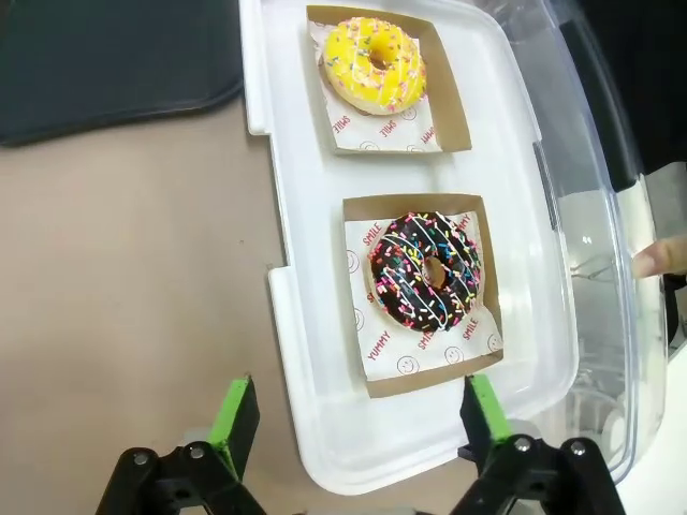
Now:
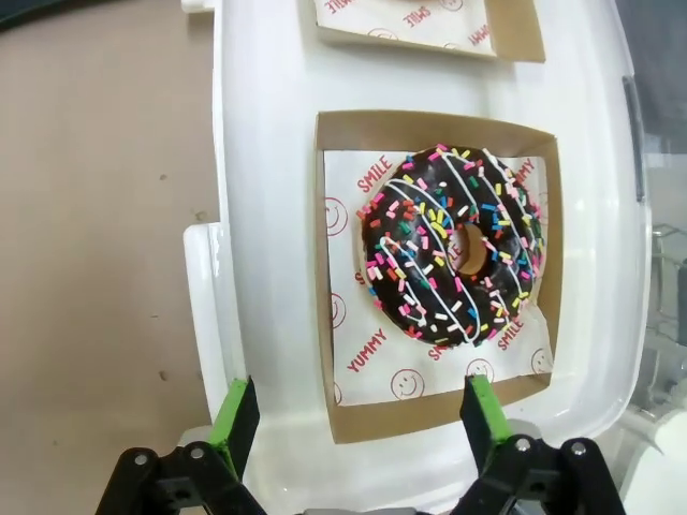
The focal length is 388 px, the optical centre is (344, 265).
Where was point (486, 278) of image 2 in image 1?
[447, 286]
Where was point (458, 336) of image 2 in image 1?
[435, 322]
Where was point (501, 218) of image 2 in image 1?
[451, 250]
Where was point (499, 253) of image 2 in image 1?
[452, 272]
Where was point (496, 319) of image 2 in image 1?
[456, 310]
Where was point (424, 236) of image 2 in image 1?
[408, 264]
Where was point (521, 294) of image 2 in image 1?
[470, 295]
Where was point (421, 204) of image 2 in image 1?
[404, 247]
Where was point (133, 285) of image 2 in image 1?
[225, 313]
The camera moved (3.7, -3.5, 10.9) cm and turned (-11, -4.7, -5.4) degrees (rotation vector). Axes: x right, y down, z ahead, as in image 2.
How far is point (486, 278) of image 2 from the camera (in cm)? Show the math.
Same point in image 1: (447, 286)
Lens distortion: too large to triangulate
Estimated depth: about 16.5 cm
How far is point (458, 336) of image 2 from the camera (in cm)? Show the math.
Same point in image 1: (435, 322)
Lens distortion: small
Corrected for the turn = (435, 322) rotated by (11, 4.7, 5.4) degrees = (466, 257)
Parallax in y = 257 - 336 = -79 px
Pixels from centre = 257 - 265 = -8 px
Depth = (focal length * move down - pixels from centre * move ahead) / parallax = (388 * (-3.5) - (-8) * 10.9) / (-79) = (-1358 - (-87.2)) / (-79) = -1270.8 / (-79) = 16.1 cm
